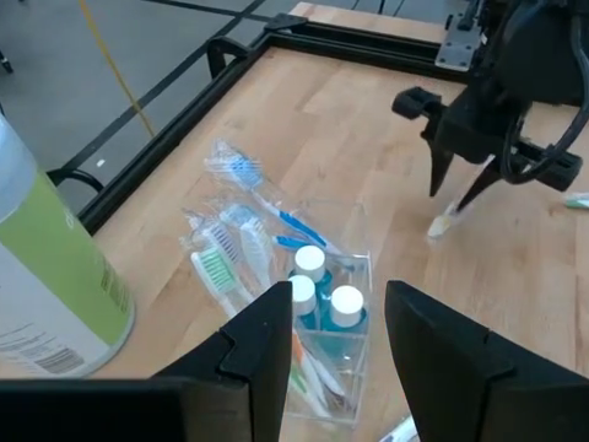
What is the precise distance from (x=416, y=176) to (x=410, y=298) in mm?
413

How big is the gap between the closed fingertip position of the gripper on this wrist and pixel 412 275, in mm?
304

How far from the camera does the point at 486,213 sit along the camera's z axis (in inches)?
17.26

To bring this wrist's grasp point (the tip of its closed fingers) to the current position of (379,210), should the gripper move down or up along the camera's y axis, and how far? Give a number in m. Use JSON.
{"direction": "up", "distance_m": 0.032}

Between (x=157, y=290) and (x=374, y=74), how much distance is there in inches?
18.06

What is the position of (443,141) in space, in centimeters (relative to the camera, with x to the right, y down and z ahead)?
(12.8, -6.8, 34.0)

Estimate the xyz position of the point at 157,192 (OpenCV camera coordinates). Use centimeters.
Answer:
(-16.4, -3.5, 48.0)

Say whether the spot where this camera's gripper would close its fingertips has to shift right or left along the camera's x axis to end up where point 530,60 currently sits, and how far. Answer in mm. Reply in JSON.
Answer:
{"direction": "right", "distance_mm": 144}

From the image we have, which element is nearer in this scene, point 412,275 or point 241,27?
point 412,275

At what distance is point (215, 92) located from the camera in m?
0.587

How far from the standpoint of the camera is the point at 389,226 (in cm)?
43.2

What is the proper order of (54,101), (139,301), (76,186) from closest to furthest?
(139,301), (76,186), (54,101)

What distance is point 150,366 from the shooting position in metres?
0.347

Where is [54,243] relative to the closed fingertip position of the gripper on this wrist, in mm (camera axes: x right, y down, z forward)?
(-167, -5, 148)

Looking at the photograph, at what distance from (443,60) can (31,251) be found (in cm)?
59.6

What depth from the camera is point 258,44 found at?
0.663 meters

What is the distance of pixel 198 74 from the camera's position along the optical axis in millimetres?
2287

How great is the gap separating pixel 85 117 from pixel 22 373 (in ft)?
6.699

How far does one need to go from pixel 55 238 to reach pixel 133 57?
2558 mm

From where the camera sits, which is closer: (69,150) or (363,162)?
(363,162)

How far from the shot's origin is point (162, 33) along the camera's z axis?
8.593 ft

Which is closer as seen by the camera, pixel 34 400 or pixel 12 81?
pixel 34 400

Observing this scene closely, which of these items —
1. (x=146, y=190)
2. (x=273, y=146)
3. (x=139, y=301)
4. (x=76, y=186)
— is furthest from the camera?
(x=76, y=186)

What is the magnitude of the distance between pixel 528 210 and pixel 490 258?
0.288ft

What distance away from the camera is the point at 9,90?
7.458 ft

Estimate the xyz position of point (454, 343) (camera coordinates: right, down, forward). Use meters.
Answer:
(0.028, 0.021, 0.069)

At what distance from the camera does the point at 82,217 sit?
43.5 cm
